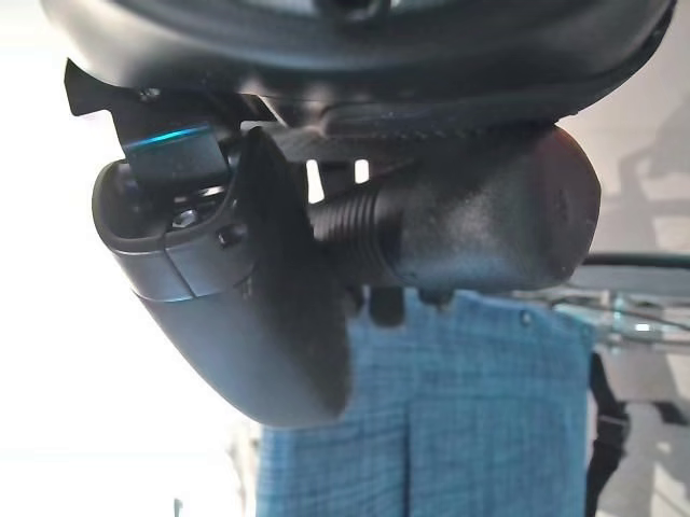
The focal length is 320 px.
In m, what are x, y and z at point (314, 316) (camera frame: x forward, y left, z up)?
(0.081, 0.008, -0.012)

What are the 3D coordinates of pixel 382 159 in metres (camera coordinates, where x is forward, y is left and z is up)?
(0.090, -0.010, 0.030)

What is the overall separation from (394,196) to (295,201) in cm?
2.4

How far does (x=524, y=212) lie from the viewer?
0.062 m

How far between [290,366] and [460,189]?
56 millimetres

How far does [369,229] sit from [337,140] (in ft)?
0.079

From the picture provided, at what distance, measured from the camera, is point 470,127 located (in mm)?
64

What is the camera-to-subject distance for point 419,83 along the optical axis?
5.1cm

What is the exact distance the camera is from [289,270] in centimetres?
7.1

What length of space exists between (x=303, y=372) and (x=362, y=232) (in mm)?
38

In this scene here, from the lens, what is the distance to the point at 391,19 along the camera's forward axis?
1.62 inches

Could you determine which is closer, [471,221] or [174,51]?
[174,51]

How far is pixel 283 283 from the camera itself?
6.9 centimetres

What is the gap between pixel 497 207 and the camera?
0.064 m

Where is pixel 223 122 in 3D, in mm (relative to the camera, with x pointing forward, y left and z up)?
(56, 21, 25)

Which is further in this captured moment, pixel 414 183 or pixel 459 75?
pixel 414 183

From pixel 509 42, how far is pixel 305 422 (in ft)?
0.308

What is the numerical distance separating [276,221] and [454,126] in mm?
39

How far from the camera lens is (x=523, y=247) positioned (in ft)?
0.208

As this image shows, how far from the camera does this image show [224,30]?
0.039 meters
